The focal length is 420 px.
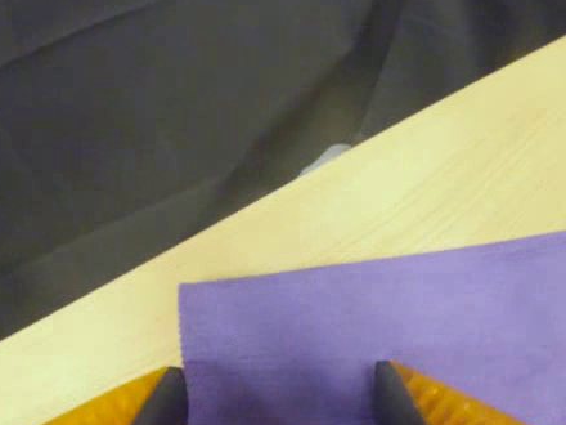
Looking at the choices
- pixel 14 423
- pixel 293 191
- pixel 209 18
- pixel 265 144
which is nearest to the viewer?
pixel 14 423

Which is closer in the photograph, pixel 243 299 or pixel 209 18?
pixel 243 299

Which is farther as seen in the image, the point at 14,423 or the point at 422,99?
the point at 422,99

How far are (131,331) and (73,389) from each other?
0.134 ft

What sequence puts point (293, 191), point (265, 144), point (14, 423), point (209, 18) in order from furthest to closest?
point (265, 144), point (209, 18), point (293, 191), point (14, 423)

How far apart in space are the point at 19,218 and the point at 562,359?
0.752m

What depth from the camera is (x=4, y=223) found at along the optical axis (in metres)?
0.595

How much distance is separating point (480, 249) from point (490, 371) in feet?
0.225

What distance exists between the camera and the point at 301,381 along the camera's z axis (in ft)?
0.495

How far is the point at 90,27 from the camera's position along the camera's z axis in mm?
499

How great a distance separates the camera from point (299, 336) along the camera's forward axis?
16.3cm

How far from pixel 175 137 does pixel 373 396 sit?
674 millimetres

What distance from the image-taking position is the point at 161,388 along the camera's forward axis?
0.427 feet

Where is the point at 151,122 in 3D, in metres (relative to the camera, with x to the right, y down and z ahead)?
(-0.230, -0.177, 0.677)

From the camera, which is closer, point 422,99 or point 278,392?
point 278,392

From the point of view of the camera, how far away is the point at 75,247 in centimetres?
73.3

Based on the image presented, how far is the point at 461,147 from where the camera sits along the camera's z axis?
0.770 feet

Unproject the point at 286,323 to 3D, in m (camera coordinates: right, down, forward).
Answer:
(0.001, 0.053, 0.167)

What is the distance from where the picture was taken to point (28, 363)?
15.1 centimetres

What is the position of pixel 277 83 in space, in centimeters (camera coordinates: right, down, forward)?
(-1.1, -29.7, 79.4)

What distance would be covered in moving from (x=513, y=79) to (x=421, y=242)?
0.221m

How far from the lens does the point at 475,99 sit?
0.885 feet

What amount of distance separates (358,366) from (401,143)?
0.149m
